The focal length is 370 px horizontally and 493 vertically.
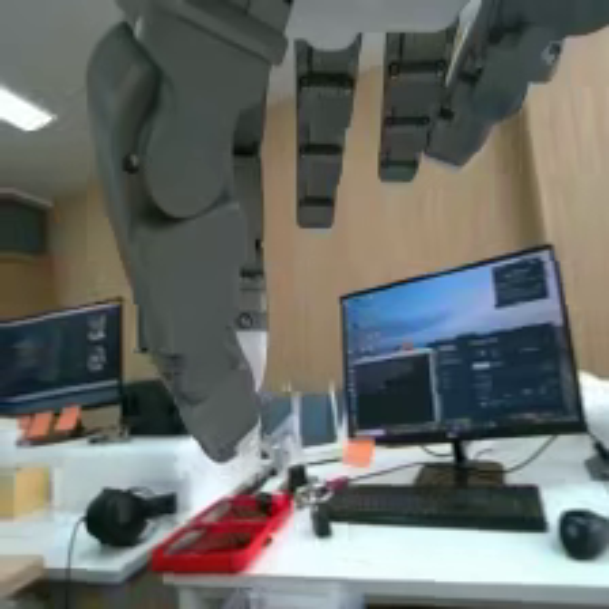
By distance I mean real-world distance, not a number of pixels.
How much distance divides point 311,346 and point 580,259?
5.626ft

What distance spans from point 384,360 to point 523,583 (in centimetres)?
52.6

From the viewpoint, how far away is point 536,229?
2.25m

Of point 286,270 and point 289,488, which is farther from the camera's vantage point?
point 286,270

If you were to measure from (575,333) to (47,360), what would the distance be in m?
2.58

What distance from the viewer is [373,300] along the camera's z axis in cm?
103.8

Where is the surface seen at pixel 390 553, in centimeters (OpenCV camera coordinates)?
(13.9, 32.1, 63.0)

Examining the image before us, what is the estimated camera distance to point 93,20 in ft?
8.47

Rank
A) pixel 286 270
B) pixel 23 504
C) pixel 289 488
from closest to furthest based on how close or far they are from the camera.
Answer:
pixel 289 488 → pixel 23 504 → pixel 286 270

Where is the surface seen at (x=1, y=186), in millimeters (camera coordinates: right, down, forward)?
(-3184, -915, 3832)

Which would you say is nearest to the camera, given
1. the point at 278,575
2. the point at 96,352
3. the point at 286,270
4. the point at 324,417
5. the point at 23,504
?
the point at 278,575

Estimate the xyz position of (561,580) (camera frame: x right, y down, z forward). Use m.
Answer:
(0.341, 0.282, 0.499)

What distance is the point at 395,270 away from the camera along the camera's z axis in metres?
2.64

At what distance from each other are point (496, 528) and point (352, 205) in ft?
7.59

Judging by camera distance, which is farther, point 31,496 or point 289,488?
point 31,496

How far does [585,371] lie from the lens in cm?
200.2

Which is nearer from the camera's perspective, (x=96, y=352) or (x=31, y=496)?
(x=31, y=496)

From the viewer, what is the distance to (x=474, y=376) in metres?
0.88

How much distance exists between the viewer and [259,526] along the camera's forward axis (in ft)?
2.46

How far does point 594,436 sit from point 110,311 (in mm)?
1551

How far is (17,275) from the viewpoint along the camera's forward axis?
3806 mm

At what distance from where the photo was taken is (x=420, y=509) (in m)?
0.73

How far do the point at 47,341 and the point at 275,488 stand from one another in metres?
1.12
